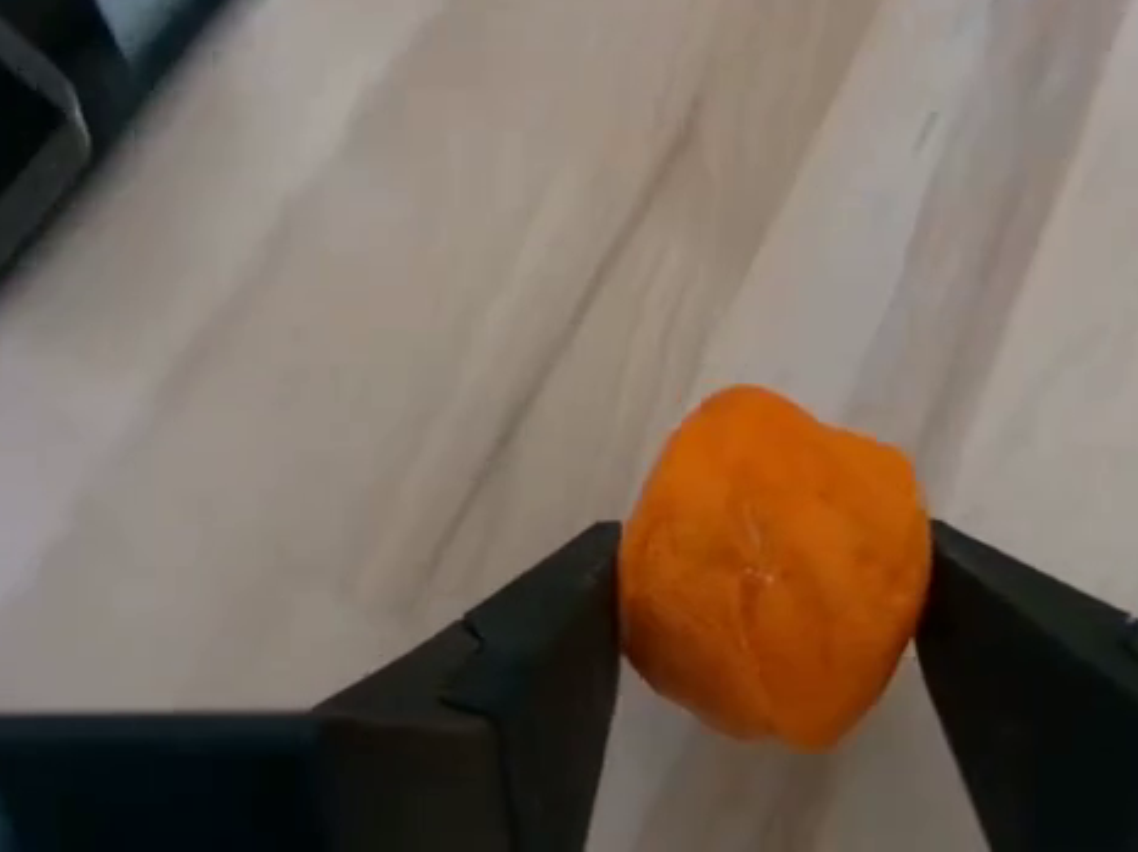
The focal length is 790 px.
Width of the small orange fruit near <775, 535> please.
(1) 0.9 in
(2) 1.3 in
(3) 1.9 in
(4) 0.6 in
2
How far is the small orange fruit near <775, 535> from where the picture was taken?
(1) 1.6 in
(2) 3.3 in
2
